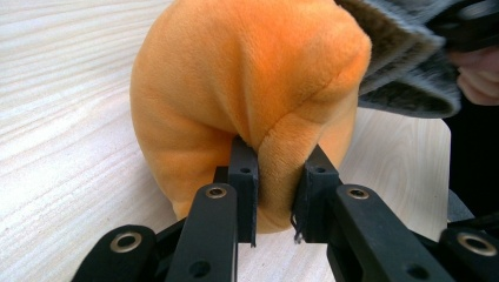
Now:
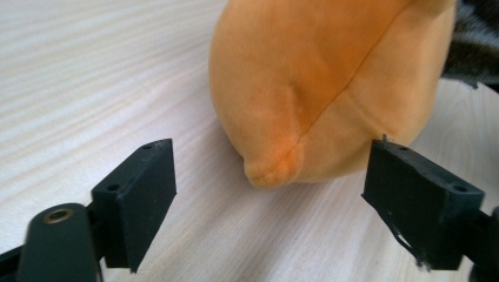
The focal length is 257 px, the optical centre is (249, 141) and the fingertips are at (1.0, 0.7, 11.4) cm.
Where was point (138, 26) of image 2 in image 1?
[76, 34]
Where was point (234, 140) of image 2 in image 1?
[156, 176]
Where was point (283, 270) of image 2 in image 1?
out of view
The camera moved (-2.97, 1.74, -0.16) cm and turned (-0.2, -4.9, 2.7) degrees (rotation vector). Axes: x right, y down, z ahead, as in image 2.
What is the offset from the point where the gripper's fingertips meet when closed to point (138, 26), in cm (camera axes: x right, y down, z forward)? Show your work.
Same point in image 1: (76, 34)
Lens distortion: small
With the camera's turn undone = (76, 34) rotated by (0.2, 4.9, -2.7) degrees = (102, 46)
Disparity in x = 102 - 138 = -36 px
Pixels from centre = 102 - 249 = -147 px
Depth = (focal length * move right - pixels from centre * move ahead) / disparity = (257 * (-2.97) - (-147) * (-0.16)) / (-36) = (-763.29 - 23.52) / (-36) = -786.81 / (-36) = 21.9 cm
Right of the camera ≈ -9.6 cm
Down from the camera ≈ -9.9 cm
Offset = (right, down, depth) - fingertips = (-9.6, -9.9, 21.9) - (1.0, 0.7, 11.4) = (-10.6, -10.6, 10.5) cm
If I closed now, would that point be between the fingertips? no
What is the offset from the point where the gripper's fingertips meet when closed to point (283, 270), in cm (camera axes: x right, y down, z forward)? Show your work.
Same point in image 1: out of view, so can't triangulate
Depth by eye ≈ 12.6 cm
Right of the camera = (x - centre x) * depth / focal length = (283 - 249) * 12.6 / 257 = 1.7 cm
Down from the camera = (y - centre y) * depth / focal length = (270 - 141) * 12.6 / 257 = 6.3 cm
Offset = (right, down, depth) - fingertips = (1.7, 6.3, 12.6) - (1.0, 0.7, 11.4) = (0.7, 5.6, 1.2) cm
If I closed now, would that point be between the fingertips? no
